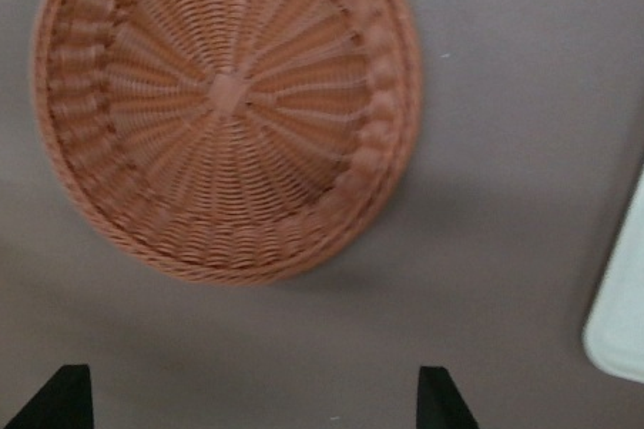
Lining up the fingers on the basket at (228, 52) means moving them 4.2 centimeters left and 11.8 centimeters up.
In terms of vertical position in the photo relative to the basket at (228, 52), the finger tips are further down.
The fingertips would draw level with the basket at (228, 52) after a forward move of 29.3 centimeters.
